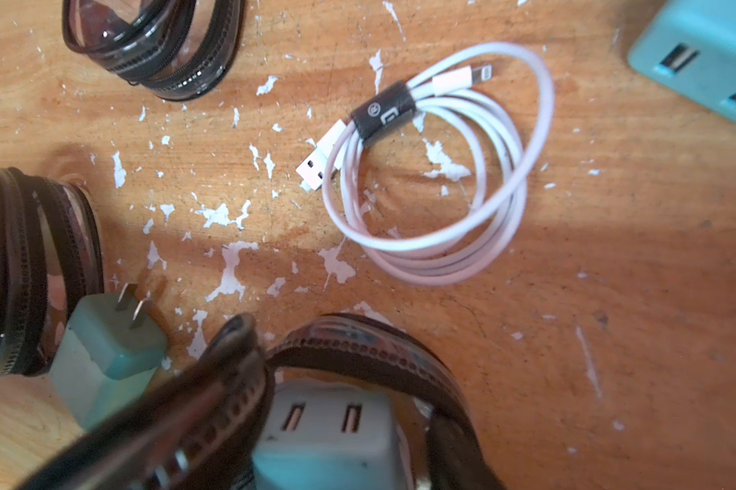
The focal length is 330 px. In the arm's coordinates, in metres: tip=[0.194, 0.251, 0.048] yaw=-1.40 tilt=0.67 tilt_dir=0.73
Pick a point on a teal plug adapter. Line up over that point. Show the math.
Teal plug adapter: pixel (725, 46)
Going straight down, the gripper lands at: (335, 429)
Error right in the image ~ 0.095 m
Error up in the image ~ 0.092 m
Image right, in the arm's axes = (cos(yaw), sin(yaw)) = (cos(-1.40), sin(-1.40)) = (0.170, -0.985)
Image up, in the arm's axes = (-sin(yaw), cos(yaw)) = (0.985, 0.170)
Move = error right * image right + error up * image up = 0.095 * (0.170, -0.985) + 0.092 * (0.985, 0.170) = (0.107, -0.078) m
Goal = tip + move = (0.194, 0.251) + (0.107, -0.078) = (0.301, 0.173) m
Length of the move = sqrt(0.107**2 + (-0.078)**2) = 0.132 m
Lined up to begin with (within 0.02 m)? 0.132 >= 0.02, so no
